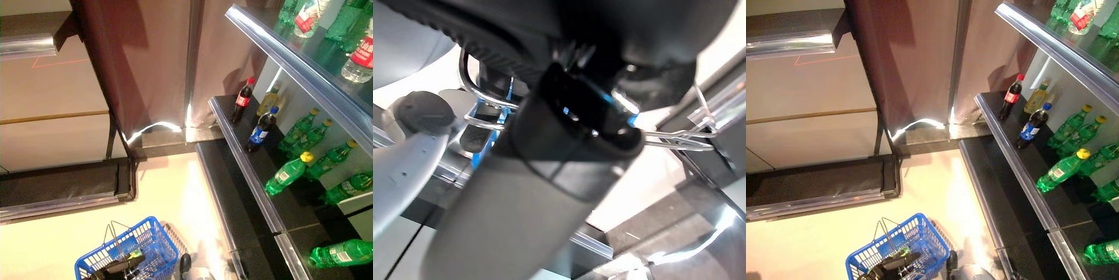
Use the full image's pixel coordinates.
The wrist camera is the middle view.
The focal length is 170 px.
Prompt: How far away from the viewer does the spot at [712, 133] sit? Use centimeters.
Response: 43.4cm

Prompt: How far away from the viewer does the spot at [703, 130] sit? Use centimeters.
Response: 44.7cm

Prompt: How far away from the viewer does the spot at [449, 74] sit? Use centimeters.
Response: 47.8cm

